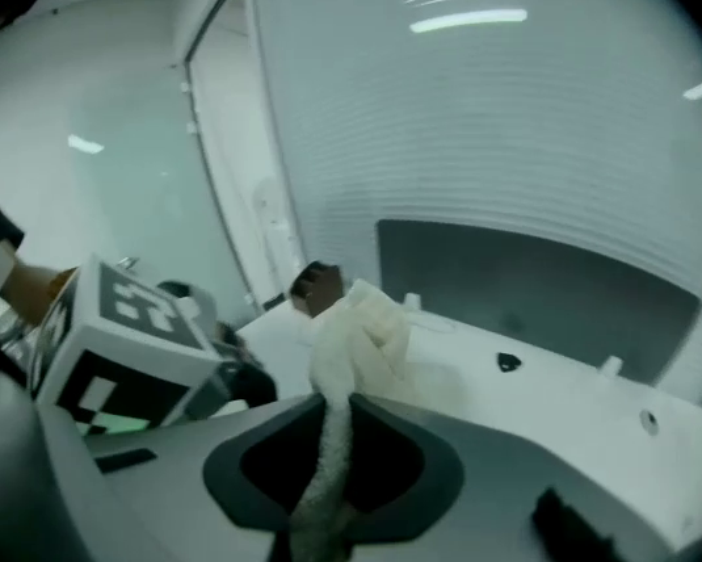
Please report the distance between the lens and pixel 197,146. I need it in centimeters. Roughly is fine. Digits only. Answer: 99
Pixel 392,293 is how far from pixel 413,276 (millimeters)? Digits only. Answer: 93
